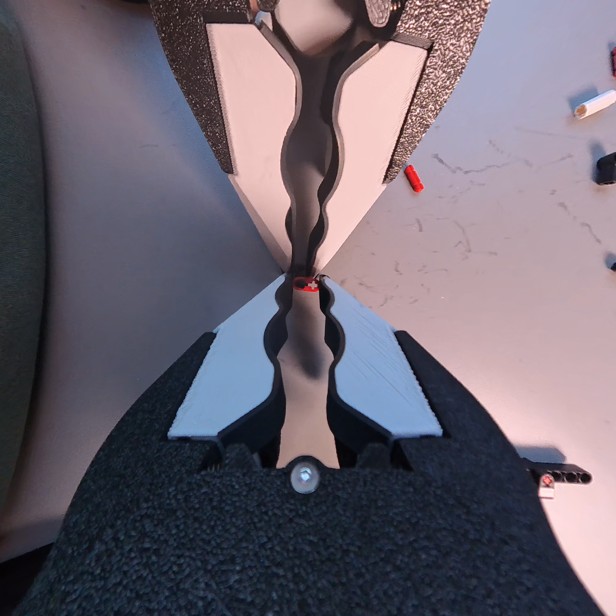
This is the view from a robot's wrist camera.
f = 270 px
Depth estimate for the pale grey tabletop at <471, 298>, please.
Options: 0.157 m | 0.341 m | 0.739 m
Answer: 0.157 m
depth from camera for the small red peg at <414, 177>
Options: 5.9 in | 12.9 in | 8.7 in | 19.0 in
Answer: 5.9 in
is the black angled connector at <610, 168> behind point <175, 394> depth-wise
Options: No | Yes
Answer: Yes
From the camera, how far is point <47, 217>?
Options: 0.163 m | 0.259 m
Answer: 0.163 m
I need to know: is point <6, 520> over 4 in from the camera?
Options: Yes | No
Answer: Yes
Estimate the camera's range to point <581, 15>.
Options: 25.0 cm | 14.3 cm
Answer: 14.3 cm
